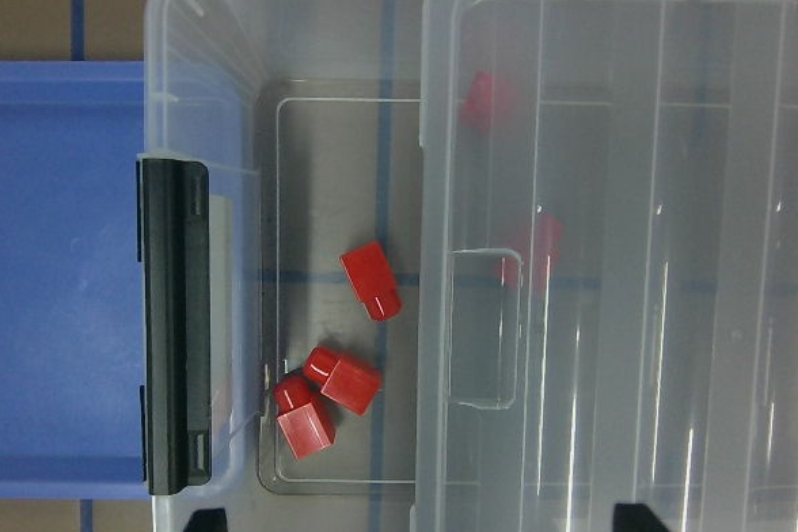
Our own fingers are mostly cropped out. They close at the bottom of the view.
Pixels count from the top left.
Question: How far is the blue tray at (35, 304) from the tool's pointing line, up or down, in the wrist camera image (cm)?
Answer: 1.0 centimetres up

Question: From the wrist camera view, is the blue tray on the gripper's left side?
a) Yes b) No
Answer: a)

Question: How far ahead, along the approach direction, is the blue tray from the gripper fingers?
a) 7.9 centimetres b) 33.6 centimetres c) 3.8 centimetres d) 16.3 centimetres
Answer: b)

